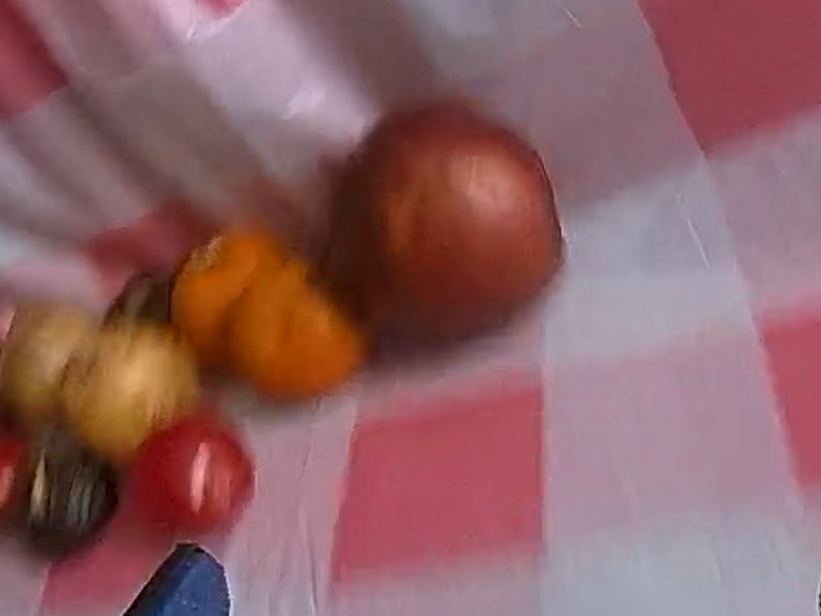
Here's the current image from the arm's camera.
Which would be more likely to stick out past the edges of a small coaster if placed on it, the large brown fruit seen at column 443, row 238 or the red fruit seen at column 188, row 482? -> The large brown fruit
Moving the red fruit seen at column 188, row 482 away from the photo's centre by pulling: which side is the puller on, right or left? -> Left
If every pixel's x were replaced by width minus x, which side would the red fruit seen at column 188, row 482 land on, left or right? -> Right
